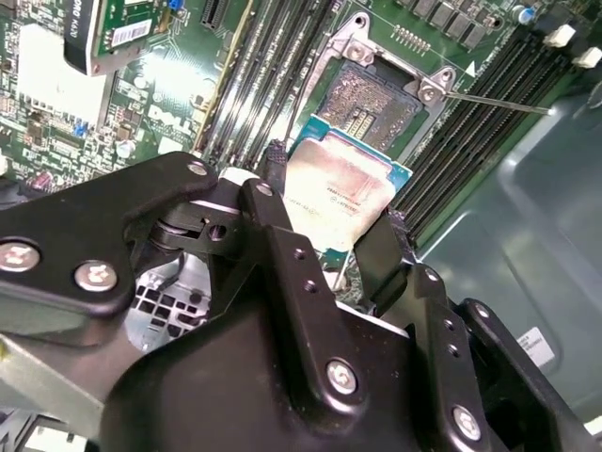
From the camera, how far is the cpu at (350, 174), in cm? Maybe 13.8 centimetres.
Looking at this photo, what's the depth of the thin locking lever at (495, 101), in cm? 20.8 centimetres from the camera.
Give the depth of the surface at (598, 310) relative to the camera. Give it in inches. 5.8 inches, roughly.
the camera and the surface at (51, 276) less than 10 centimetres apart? yes
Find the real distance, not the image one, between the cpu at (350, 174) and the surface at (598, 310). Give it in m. Estimated: 0.114 metres.
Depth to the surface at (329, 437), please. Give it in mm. Maybe 59 millimetres.
